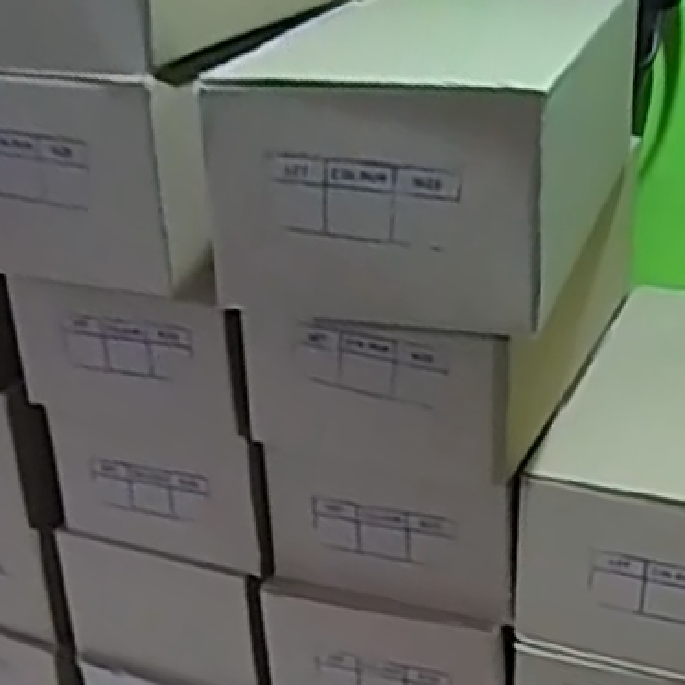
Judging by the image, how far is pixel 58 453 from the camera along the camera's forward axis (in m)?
0.682

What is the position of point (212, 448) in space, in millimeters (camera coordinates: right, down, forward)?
(-71, 58, 622)

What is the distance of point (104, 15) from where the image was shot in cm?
47.9

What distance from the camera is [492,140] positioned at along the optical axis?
428 millimetres

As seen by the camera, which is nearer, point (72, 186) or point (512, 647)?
point (72, 186)

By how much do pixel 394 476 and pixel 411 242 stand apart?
0.168 meters

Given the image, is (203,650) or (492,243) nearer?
(492,243)

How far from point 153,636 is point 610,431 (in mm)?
313

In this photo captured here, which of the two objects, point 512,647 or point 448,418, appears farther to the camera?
point 512,647

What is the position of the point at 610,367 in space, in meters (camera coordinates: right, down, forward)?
(0.153, 0.015, 0.660)

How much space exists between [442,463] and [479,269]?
145 millimetres

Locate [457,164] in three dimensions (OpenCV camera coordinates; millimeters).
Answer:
(43, -66, 437)

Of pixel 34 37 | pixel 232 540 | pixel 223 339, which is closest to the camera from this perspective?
pixel 34 37

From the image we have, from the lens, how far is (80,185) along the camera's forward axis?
1.704 feet

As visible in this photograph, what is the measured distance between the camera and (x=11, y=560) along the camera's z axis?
2.437ft

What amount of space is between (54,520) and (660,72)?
47.0 cm

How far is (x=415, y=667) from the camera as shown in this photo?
2.047 ft

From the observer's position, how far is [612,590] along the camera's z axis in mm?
559

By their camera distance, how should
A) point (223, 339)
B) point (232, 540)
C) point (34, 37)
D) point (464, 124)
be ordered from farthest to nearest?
point (232, 540), point (223, 339), point (34, 37), point (464, 124)

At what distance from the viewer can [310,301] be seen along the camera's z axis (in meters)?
0.539

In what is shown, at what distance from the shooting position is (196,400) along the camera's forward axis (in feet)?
1.998

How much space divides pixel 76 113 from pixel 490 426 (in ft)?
0.757

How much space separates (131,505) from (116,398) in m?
0.077
